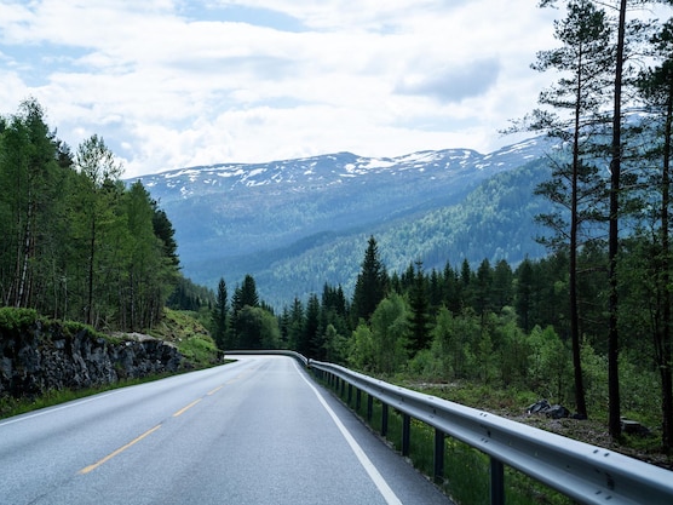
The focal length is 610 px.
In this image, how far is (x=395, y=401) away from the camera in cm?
1048

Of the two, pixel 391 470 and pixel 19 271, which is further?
pixel 19 271

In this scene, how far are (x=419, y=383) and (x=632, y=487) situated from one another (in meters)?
30.7

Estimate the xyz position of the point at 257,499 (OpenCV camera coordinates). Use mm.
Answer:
(-787, 2452, 6017)

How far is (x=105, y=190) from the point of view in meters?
35.7

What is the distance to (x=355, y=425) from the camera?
12217mm

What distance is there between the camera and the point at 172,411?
14.0 m

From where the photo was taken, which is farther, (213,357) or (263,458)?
(213,357)

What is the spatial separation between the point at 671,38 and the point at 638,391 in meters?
13.7

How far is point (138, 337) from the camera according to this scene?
3400 cm

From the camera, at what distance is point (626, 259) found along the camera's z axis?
15888mm

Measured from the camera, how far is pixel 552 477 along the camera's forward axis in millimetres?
4385

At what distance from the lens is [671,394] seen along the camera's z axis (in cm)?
1748

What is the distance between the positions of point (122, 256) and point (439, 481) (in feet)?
127

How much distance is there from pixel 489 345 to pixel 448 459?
36.7 m

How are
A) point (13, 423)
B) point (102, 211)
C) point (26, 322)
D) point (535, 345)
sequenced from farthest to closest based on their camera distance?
point (535, 345), point (102, 211), point (26, 322), point (13, 423)

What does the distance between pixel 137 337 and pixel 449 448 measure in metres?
26.8

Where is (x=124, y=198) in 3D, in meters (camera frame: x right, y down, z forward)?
(-13.47, -3.45, 38.32)

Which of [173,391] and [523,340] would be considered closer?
[173,391]

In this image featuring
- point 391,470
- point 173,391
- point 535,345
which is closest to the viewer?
point 391,470

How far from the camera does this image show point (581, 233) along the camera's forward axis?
69.2ft

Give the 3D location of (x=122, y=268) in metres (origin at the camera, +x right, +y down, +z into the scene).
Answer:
(-16.82, 1.24, 47.55)

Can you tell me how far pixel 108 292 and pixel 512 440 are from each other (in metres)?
50.6
